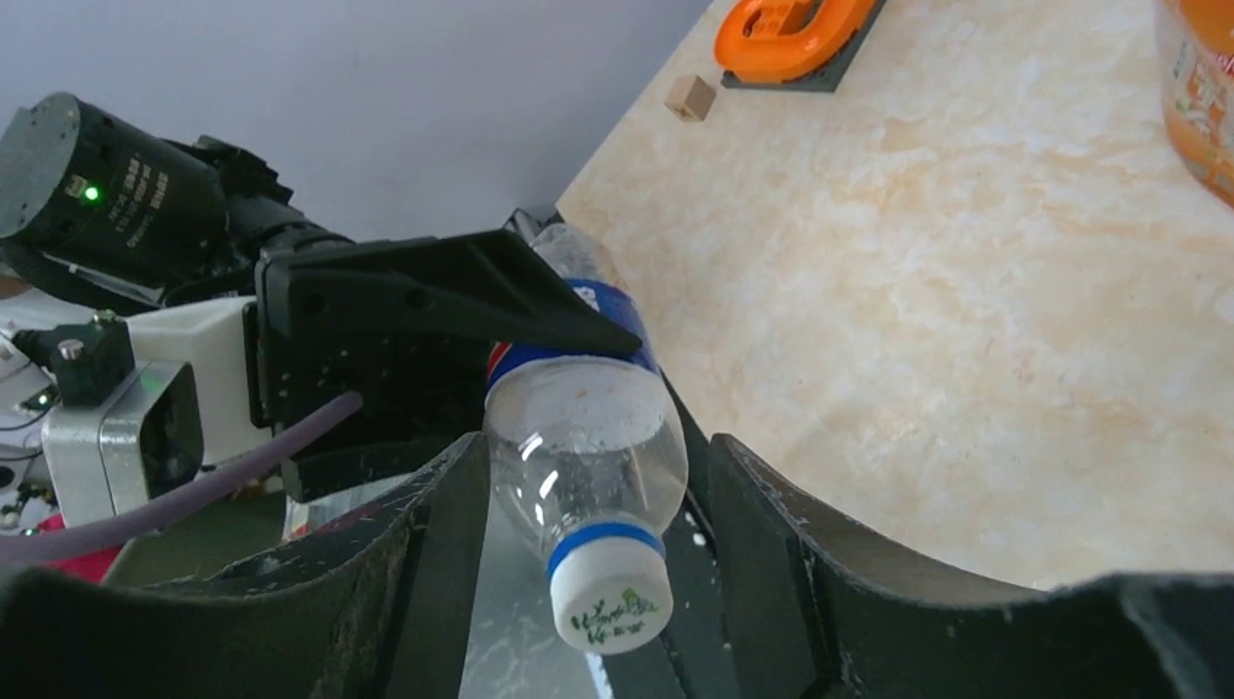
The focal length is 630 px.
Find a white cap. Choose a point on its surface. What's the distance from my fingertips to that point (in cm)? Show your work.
Where the fingertips would meet: at (600, 440), depth ≈ 14.9 cm
White cap: at (610, 590), depth ≈ 15.3 cm
Forward = object depth - fingertip depth = 15.3 - 14.9 = 0.4 cm
Right of the fingertips ≈ 0.2 cm
Down from the fingertips ≈ 3.7 cm
Distance = sqrt(forward^2 + right^2 + down^2) = sqrt(0.4^2 + 0.2^2 + 3.7^2) = 3.7 cm
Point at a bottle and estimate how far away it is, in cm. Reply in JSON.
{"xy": [579, 411], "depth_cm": 20.3}
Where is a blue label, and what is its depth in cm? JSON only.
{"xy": [606, 297], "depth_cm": 25.7}
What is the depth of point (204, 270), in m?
0.242
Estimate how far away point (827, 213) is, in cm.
45.2
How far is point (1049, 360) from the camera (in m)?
0.319
